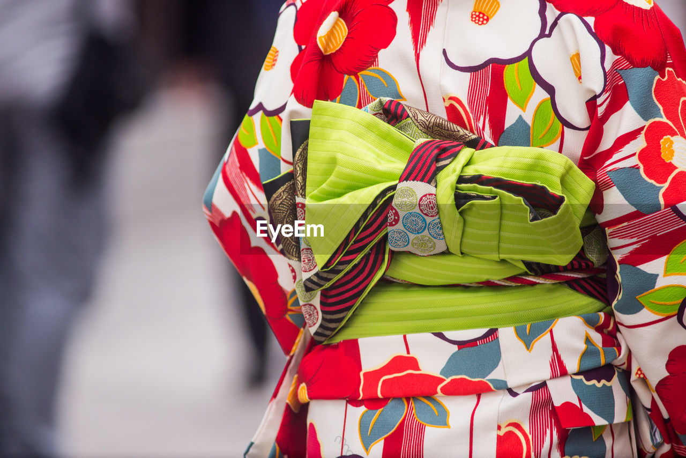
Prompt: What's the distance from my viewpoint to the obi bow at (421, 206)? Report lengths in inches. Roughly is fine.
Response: 37 in

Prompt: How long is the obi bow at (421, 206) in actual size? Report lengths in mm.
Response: 300 mm

